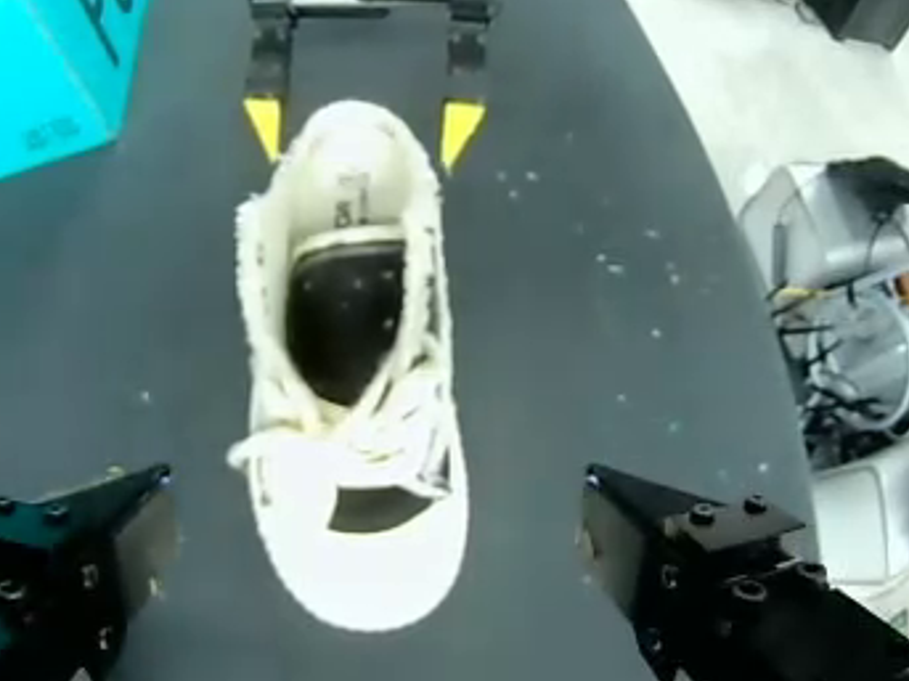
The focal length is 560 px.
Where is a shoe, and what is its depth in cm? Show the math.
Pixel: (351, 459)
Endpoints: (253, 377), (448, 358)
Apparent size = sqrt((448 - 253)^2 + (377 - 358)^2) = 196 px
Real size: about 7.2 cm
Distance = focal length * real size / apparent size = 560 * 7.2 / 196 = 20.6 cm
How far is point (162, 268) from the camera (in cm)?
31.9
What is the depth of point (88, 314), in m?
0.309
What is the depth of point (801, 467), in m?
0.251
